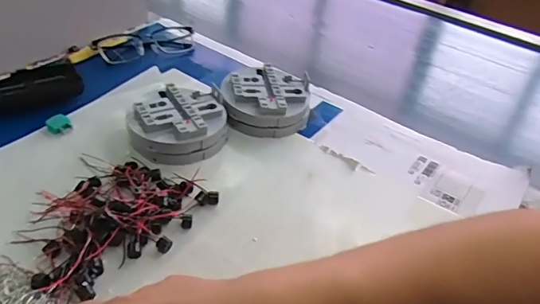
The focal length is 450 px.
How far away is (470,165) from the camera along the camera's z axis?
50.0 centimetres

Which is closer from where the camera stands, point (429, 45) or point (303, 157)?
point (303, 157)

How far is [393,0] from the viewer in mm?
902

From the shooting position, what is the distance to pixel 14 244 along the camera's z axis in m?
0.370

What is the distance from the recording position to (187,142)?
1.471 feet

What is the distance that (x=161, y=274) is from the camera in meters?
0.361

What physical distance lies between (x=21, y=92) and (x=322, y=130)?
13.69 inches

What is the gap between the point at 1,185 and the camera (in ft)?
1.407

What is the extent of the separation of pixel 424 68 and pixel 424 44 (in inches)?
2.96

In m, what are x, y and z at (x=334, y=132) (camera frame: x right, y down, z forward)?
(0.075, -0.023, 0.525)

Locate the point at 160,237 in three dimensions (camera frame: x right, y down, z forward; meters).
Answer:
(-0.093, 0.073, 0.383)

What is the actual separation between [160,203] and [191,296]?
17.6 cm

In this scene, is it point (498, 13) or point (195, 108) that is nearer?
point (195, 108)

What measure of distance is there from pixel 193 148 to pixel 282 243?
135 millimetres

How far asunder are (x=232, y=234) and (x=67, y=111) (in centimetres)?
25.7

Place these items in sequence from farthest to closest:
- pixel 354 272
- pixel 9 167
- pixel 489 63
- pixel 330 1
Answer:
1. pixel 330 1
2. pixel 489 63
3. pixel 9 167
4. pixel 354 272

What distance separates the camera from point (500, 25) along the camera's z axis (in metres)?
0.823

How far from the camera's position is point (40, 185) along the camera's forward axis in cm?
42.9

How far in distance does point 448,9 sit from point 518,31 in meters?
0.135

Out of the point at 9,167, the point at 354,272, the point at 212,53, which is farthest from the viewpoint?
the point at 212,53

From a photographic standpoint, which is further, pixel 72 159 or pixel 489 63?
pixel 489 63

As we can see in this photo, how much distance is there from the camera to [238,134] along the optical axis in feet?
1.664

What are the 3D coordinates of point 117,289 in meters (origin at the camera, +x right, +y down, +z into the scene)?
(-0.118, 0.107, 0.350)
